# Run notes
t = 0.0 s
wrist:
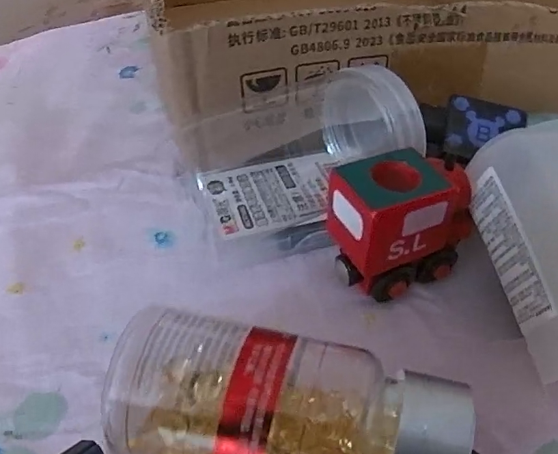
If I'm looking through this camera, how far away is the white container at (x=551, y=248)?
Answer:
It's about 5.9 inches away.
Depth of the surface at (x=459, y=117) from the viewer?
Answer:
I'd say 8.0 inches.
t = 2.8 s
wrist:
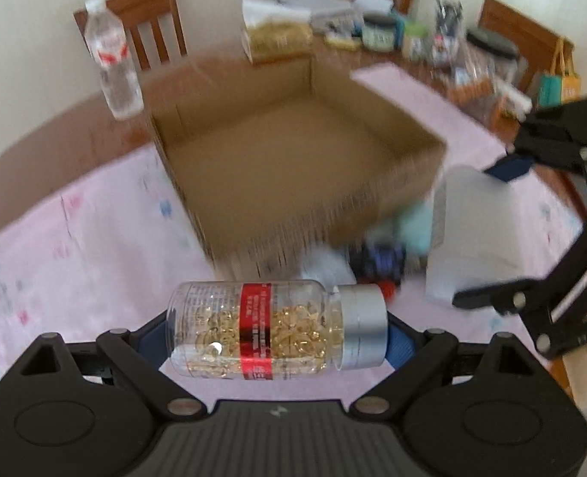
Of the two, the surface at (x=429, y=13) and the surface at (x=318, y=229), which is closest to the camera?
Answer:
Looks like the surface at (x=318, y=229).
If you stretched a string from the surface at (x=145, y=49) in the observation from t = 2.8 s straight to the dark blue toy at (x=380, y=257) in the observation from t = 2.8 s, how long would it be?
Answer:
That's roughly 48.3 inches.
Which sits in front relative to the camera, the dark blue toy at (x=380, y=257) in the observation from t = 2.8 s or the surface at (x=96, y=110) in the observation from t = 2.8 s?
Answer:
The closer one is the dark blue toy at (x=380, y=257) in the observation from t = 2.8 s.
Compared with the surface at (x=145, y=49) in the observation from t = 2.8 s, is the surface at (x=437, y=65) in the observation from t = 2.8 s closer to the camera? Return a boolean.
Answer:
true
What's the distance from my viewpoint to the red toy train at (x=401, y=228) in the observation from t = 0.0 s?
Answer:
Around 6.4 inches.
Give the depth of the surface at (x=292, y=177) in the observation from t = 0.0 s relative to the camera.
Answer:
Somewhere near 8.9 inches.
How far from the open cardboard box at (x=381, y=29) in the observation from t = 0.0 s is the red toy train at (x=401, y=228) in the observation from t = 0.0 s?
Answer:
Approximately 3.9 inches.
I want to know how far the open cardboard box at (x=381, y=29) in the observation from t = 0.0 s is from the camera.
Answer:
8.3 inches or so.
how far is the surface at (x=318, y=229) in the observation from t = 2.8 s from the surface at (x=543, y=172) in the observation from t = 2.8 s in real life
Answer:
roughly 16.0 inches
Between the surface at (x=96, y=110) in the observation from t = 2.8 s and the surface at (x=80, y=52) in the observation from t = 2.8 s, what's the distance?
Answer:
That's roughly 28.6 inches.
